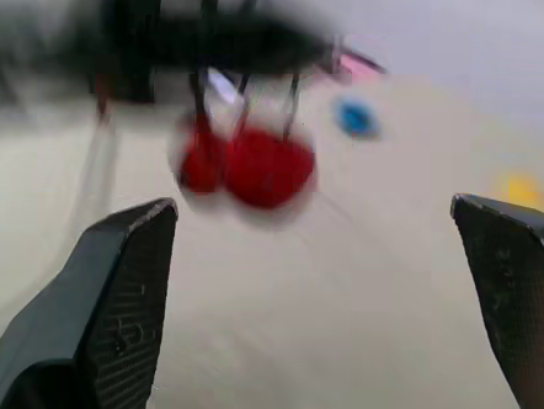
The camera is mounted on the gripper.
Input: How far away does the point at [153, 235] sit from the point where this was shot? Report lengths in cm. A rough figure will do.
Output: 9 cm
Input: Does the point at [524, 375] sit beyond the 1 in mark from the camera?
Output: yes
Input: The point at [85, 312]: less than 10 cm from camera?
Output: yes
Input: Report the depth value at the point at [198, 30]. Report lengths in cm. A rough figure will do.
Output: 15 cm
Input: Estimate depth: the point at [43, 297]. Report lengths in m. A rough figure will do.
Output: 0.07 m
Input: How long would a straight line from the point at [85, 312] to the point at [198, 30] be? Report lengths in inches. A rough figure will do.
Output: 4 in
